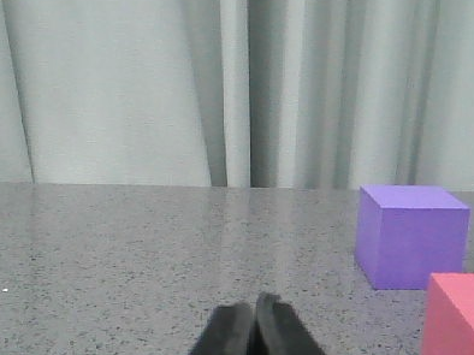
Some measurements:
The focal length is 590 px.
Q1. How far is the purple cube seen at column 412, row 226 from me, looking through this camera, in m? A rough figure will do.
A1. 0.40 metres

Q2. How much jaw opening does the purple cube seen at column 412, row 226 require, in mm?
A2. 79 millimetres

